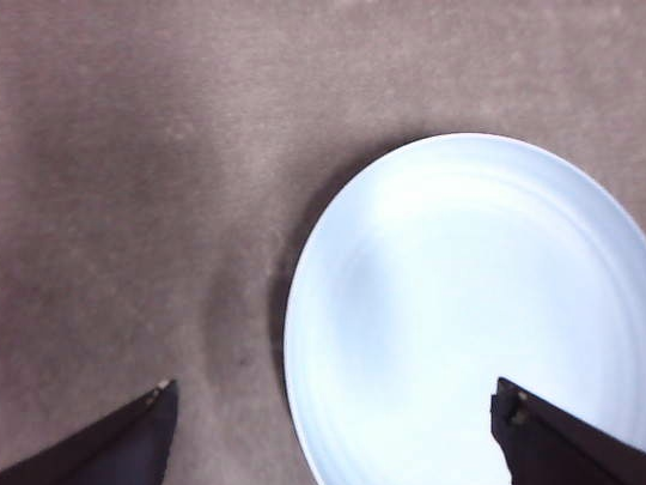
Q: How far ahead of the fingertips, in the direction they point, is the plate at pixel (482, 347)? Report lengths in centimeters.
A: Approximately 12.1 cm.
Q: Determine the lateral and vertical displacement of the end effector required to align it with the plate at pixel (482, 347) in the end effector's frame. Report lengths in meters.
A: 0.071 m to the right / 0.047 m down.
